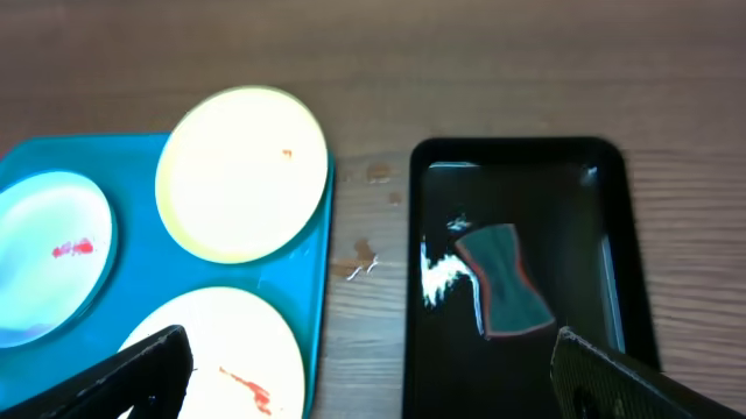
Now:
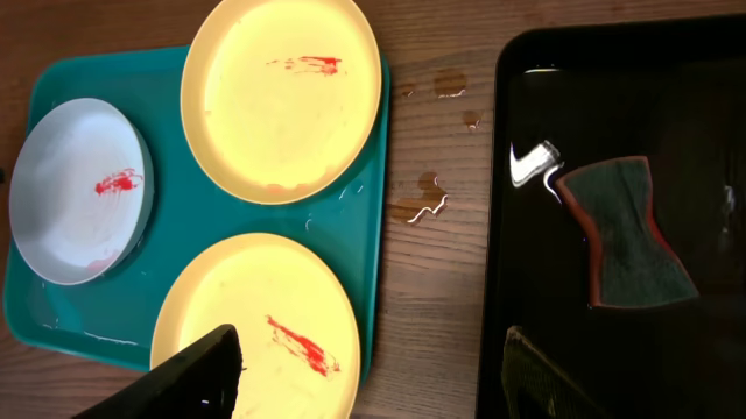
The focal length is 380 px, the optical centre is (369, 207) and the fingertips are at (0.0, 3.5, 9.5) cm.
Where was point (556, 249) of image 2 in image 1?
[458, 294]
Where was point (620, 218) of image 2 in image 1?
[497, 267]
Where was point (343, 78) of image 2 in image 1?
[296, 165]
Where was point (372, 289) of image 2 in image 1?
[315, 334]
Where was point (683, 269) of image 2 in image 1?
[541, 301]
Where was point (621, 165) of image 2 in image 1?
[495, 229]
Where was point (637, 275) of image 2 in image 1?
[511, 308]
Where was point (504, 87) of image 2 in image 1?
[416, 176]
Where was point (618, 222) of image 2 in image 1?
[496, 270]
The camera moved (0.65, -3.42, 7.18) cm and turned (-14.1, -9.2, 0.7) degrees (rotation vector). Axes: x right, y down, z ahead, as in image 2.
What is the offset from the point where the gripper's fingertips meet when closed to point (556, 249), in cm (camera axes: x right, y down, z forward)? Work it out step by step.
Match in image 1: (458, 294)
Lens distortion: small
Without the rotation = (458, 294) rotated by (14.1, 9.2, -0.7) degrees = (523, 199)
Disparity in y = 199 - 249 = -50 px
Pixels from centre = 199 - 207 = -8 px
Depth = (focal length * move down - pixels from centre * move ahead) / disparity = (380 * (-3.42) - (-8) * 7.18) / (-50) = (-1299.6 - (-57.44)) / (-50) = -1242.16 / (-50) = 24.8 cm
Right of the camera = (x - centre x) * depth / focal length = (556 - 369) * 24.8 / 380 = 12.2 cm
Down from the camera = (y - centre y) * depth / focal length = (249 - 207) * 24.8 / 380 = 2.7 cm
Offset = (right, down, depth) - fingertips = (12.2, 2.7, 24.8) - (0.0, 3.5, 9.5) = (12.2, -0.8, 15.3) cm
Is that point where the fingertips would close? no
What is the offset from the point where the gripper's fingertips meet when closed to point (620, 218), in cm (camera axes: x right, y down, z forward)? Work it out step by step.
Match in image 1: (497, 267)
Lens distortion: small
Without the rotation = (497, 267) rotated by (14.1, 9.2, -0.7) degrees = (569, 172)
Disparity in x = 569 - 620 = -51 px
Pixels from centre = 569 - 369 = 200 px
Depth = (focal length * move right - pixels from centre * move ahead) / disparity = (380 * 0.65 - 200 * 7.18) / (-51) = (247 - 1436) / (-51) = -1189 / (-51) = 23.3 cm
Right of the camera ~ 15.6 cm
Down from the camera ~ 0.6 cm
Offset = (right, down, depth) - fingertips = (15.6, 0.6, 23.3) - (0.0, 3.5, 9.5) = (15.6, -2.9, 13.8) cm
Is that point where the fingertips would close? no
